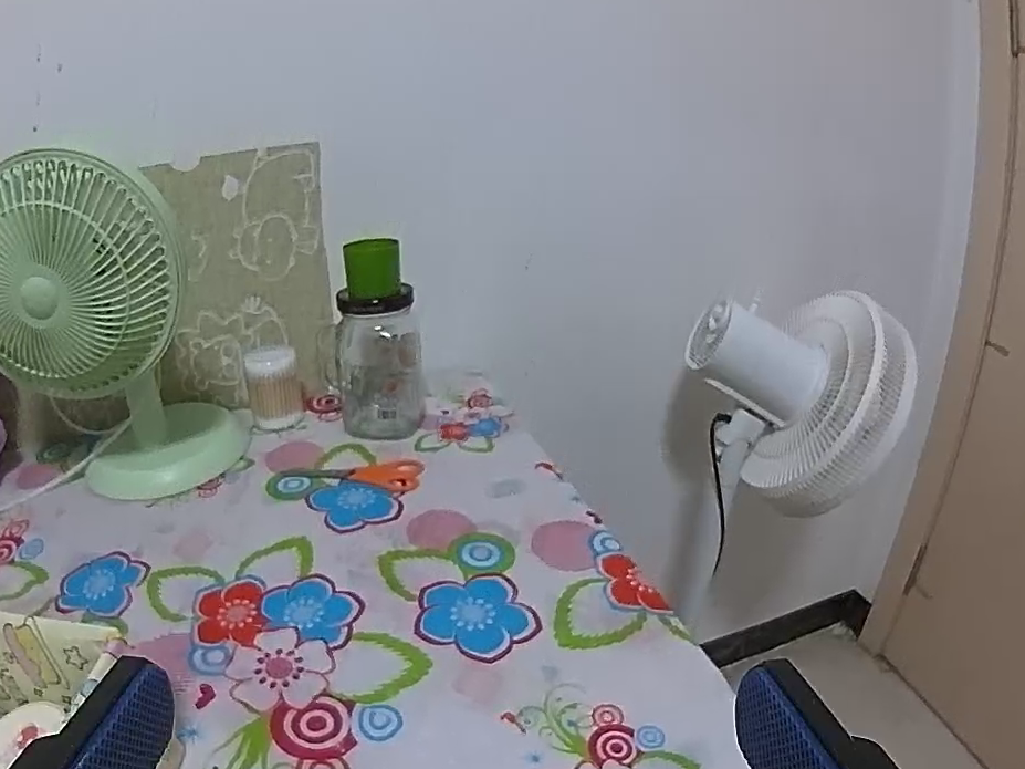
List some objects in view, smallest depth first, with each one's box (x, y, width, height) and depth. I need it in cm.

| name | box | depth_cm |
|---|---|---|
| orange scissors | [299, 459, 126, 37] | 59.3 |
| glass jar | [324, 283, 102, 156] | 61.7 |
| white electric fan | [686, 291, 231, 333] | 68.9 |
| white plastic object | [686, 299, 142, 127] | 69.9 |

